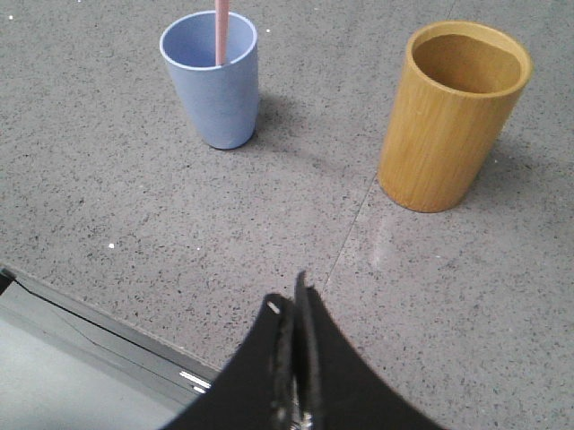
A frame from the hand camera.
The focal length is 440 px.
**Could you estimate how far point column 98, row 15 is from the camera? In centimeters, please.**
About 56.8 centimeters

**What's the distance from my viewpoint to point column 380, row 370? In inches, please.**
About 12.2 inches

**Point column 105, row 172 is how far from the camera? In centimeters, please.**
About 41.9 centimeters

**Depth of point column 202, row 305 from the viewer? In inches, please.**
About 13.4 inches

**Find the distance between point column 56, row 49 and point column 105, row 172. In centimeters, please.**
About 21.6 centimeters

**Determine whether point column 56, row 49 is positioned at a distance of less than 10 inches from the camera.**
Nope

